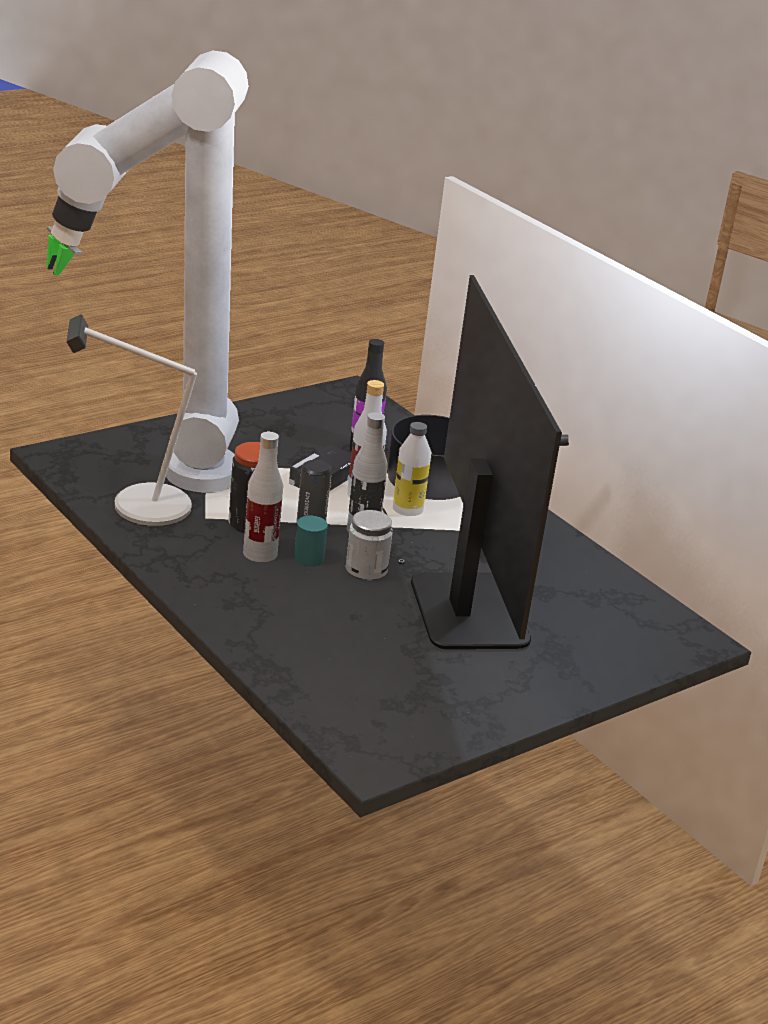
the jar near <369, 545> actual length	12 centimeters
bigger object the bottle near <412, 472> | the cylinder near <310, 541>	the bottle
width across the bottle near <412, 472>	6 centimeters
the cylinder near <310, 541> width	5 centimeters
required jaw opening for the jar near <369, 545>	7 centimeters
